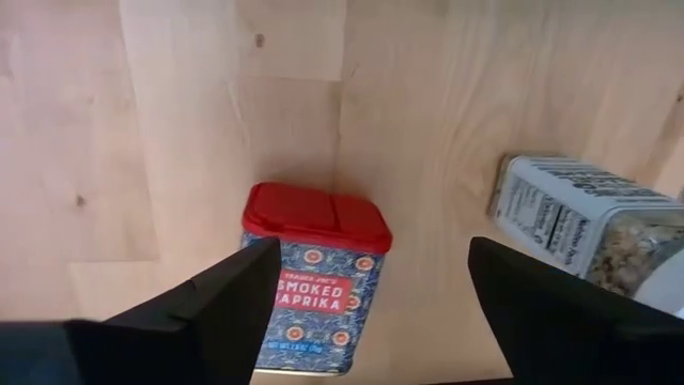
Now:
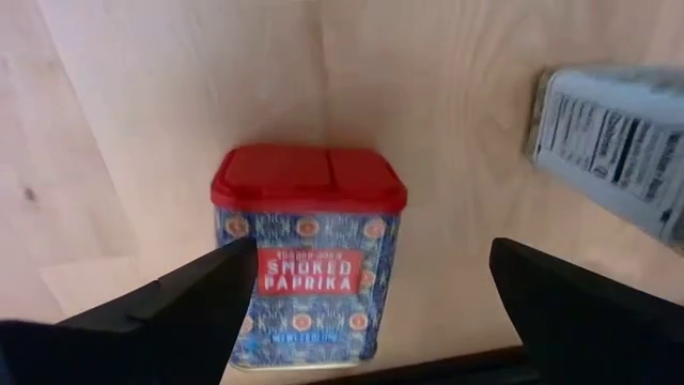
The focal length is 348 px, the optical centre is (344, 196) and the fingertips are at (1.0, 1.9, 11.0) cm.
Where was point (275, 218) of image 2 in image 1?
[289, 246]
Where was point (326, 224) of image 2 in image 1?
[328, 254]
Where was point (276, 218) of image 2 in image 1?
[290, 246]
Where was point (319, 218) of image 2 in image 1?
[322, 250]
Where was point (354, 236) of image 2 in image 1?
[348, 267]
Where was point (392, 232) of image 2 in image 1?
[378, 267]
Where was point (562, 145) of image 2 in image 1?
[514, 215]
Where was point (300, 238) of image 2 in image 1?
[306, 264]
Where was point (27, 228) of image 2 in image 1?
[69, 228]
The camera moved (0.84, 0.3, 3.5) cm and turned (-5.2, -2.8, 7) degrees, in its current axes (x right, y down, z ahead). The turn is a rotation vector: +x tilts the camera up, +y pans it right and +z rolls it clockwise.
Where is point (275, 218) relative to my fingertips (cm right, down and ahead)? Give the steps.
Match in image 1: (289, 246)
Lens distortion: small
Corrected for the turn = (289, 246) rotated by (5.2, 2.8, -7) degrees = (311, 219)
Parallax in x = 311 - 275 = 36 px
Pixels from centre = 311 - 344 = -33 px
Depth = (focal length * move right - pixels from centre * move ahead) / parallax = (348 * 0.84 - (-33) * 3.5) / 36 = (292.32 - (-115.5)) / 36 = 407.82 / 36 = 11.3 cm
Right of the camera = (x - centre x) * depth / focal length = (275 - 344) * 11.3 / 348 = -2.2 cm
Down from the camera = (y - centre y) * depth / focal length = (218 - 196) * 11.3 / 348 = 0.7 cm
From the fingertips = (right, down, depth) - fingertips = (-2.2, 0.7, 11.3) - (1.0, 1.9, 11.0) = (-3.2, -1.2, 0.3) cm
Between the fingers? maybe
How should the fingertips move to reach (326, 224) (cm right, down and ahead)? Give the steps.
Match in image 1: (328, 254)
Lens distortion: small
Corrected for the turn = (328, 254) rotated by (5.2, 2.8, -7) degrees = (350, 222)
Parallax in x = 350 - 326 = 24 px
Pixels from centre = 350 - 344 = 6 px
Depth = (focal length * move right - pixels from centre * move ahead) / parallax = (348 * 0.84 - 6 * 3.5) / 24 = (292.32 - 21) / 24 = 271.32 / 24 = 11.3 cm
Right of the camera = (x - centre x) * depth / focal length = (326 - 344) * 11.3 / 348 = -0.6 cm
Down from the camera = (y - centre y) * depth / focal length = (224 - 196) * 11.3 / 348 = 0.9 cm
From the fingertips = (right, down, depth) - fingertips = (-0.6, 0.9, 11.3) - (1.0, 1.9, 11.0) = (-1.6, -1.0, 0.3) cm
Between the fingers? maybe
